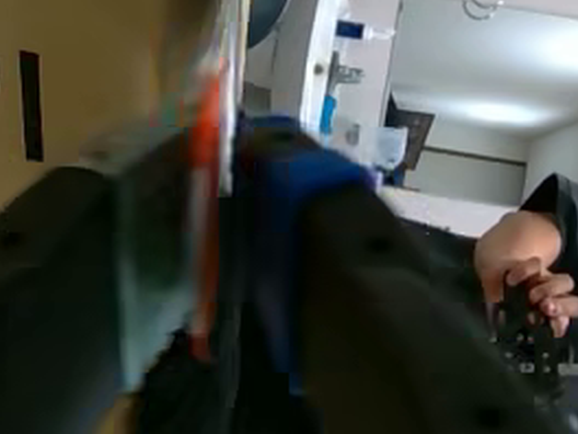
From the lens, point (71, 395) is about 9 cm away.
The estimated depth of point (434, 36) from the camera is 280 cm.
In camera coordinates, point (417, 163) has a depth of 307 cm.
The photo places point (121, 327) at a depth of 9 cm.
The distance between the lens and point (5, 132) is 14 cm.
The direct distance between point (86, 424) and point (434, 36) works out to 282 cm.
Point (417, 163) and point (71, 395) sit about 303 cm from each other.
